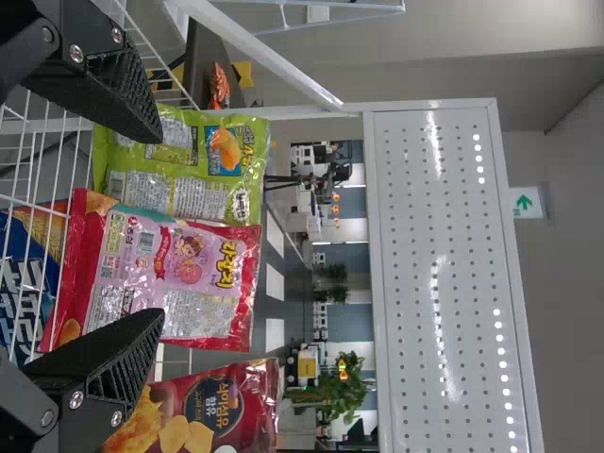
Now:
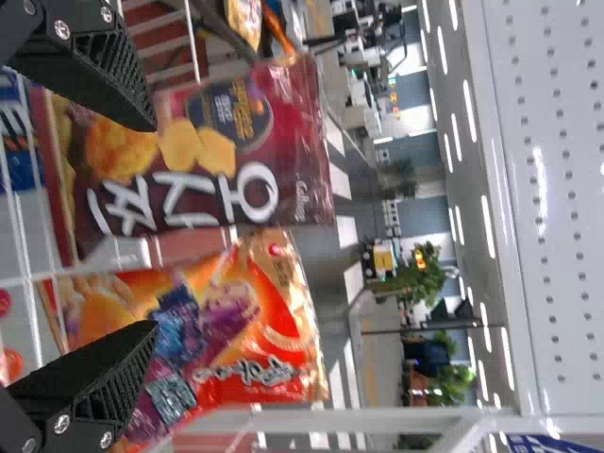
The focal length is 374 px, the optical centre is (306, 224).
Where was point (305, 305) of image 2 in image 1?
out of view
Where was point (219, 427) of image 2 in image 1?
out of view
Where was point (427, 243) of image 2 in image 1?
[352, 353]
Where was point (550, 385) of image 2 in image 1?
out of view
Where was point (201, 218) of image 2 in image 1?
out of view
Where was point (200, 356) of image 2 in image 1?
out of view
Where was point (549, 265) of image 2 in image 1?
out of view
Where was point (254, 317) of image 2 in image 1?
out of view
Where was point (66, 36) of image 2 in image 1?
on the gripper
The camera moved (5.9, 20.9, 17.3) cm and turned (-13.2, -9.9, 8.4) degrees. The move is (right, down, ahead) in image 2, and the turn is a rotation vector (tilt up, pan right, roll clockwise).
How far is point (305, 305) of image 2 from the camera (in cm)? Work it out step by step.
In image 1: out of view, so can't triangulate
Depth by eye: about 34.7 cm
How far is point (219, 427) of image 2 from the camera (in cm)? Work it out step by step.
In image 1: out of view, so can't triangulate
Depth by eye: about 36.7 cm
